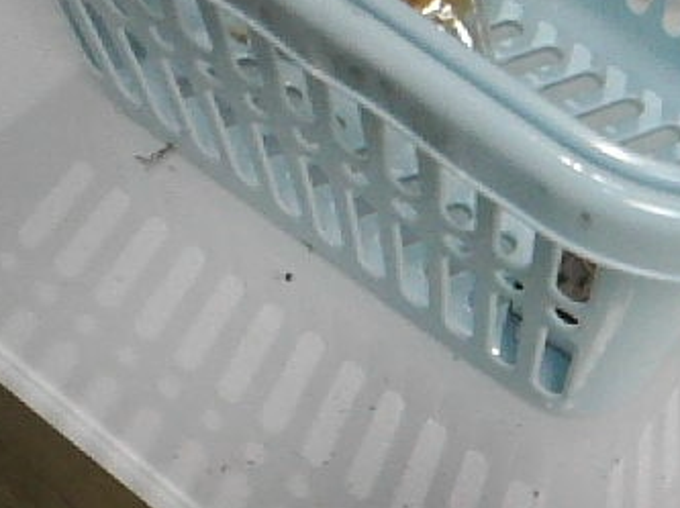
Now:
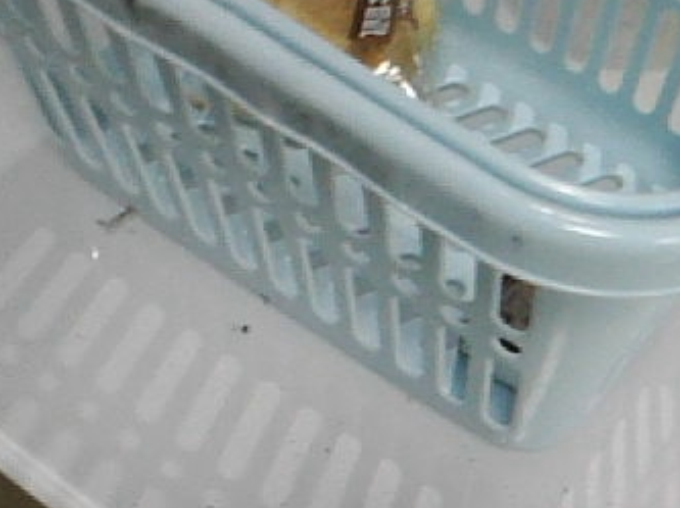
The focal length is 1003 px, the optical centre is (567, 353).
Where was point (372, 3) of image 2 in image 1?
out of view
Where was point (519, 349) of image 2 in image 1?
[577, 321]
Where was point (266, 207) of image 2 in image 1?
[310, 153]
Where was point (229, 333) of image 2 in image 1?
[272, 281]
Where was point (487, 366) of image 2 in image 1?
[540, 333]
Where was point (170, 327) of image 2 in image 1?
[211, 272]
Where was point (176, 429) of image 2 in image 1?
[215, 379]
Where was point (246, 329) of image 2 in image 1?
[289, 277]
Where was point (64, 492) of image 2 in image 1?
[101, 440]
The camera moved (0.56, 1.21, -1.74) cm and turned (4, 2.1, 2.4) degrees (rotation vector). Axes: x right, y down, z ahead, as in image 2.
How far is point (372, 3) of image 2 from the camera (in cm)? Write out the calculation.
Match in image 1: out of view, so can't triangulate
Depth by eye ≈ 40.8 cm
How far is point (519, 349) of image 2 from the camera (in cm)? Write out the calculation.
Match in image 1: (577, 321)
Lens distortion: small
Corrected for the turn = (577, 321) rotated by (-4, -2.1, -2.4) degrees = (540, 391)
Disparity in y = 391 − 349 = 42 px
Pixels from centre = 391 − 353 = 38 px
Depth = (focal length × move down − pixels from centre × move ahead) / disparity = (1003 × 1.21 − 38 × (-1.74)) / 42 = (1213.63 − (-66.12)) / 42 = 1279.75 / 42 = 30.5 cm
